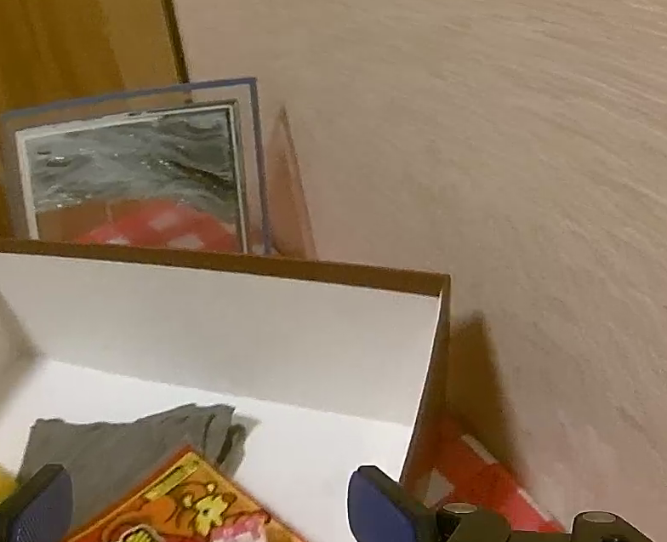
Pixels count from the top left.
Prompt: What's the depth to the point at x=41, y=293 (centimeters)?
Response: 41.3 cm

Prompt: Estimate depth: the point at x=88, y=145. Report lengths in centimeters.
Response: 45.5 cm

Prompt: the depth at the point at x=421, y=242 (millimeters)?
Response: 376 mm

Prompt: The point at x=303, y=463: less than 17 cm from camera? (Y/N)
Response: N

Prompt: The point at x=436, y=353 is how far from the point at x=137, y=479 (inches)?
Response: 7.6 in

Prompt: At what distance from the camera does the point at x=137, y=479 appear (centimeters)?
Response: 34.6 cm

